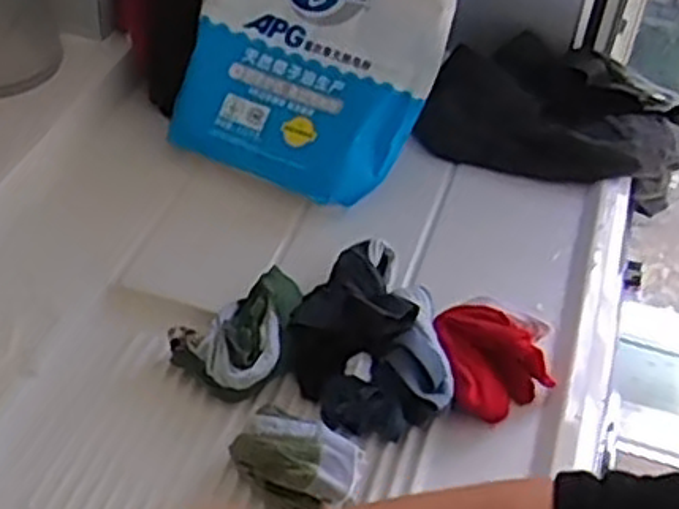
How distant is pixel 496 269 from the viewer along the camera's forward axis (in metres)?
1.075

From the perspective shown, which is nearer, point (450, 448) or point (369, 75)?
point (450, 448)

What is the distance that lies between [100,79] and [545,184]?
525 mm

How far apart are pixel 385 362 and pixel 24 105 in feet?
1.801

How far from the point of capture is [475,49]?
1112 millimetres

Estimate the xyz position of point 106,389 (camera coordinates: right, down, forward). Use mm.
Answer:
(-203, 118, 795)

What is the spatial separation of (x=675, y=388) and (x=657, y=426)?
95 mm

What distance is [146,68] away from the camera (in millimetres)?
1042

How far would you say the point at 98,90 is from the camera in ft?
3.488

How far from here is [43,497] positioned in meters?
0.718

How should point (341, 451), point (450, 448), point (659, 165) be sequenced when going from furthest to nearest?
1. point (659, 165)
2. point (450, 448)
3. point (341, 451)

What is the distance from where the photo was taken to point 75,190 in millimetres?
922

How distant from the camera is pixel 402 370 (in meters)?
0.734

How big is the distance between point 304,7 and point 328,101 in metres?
0.106

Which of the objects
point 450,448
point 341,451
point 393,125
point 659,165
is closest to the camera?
point 341,451

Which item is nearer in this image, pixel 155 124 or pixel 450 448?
pixel 450 448

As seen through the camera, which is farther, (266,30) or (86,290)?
(266,30)

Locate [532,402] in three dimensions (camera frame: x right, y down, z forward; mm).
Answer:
(165, 126, 783)

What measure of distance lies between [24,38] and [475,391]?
0.662 metres

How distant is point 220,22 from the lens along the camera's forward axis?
973 millimetres

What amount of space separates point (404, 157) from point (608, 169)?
0.226 metres

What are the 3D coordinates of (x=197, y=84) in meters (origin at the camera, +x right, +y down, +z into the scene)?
(-0.152, -0.181, 0.974)

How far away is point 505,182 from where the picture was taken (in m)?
1.031
